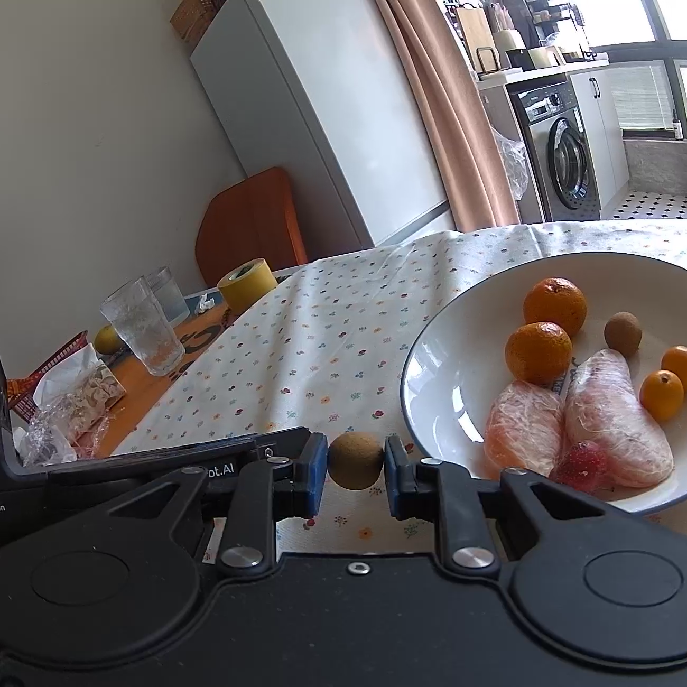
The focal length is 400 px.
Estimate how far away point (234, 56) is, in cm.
85.0
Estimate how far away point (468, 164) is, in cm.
104.1
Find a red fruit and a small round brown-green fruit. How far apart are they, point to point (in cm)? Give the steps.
Red fruit: pixel (583, 468), depth ≈ 12.9 cm
Small round brown-green fruit: pixel (356, 454), depth ≈ 12.6 cm
Gap across the image ≈ 8.7 cm
Depth gap = 12.9 - 12.6 = 0.3 cm
Straight-line distance = √(gap across the image² + depth gap²) = √(8.7² + 0.3²) = 8.7 cm
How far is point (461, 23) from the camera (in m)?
1.081
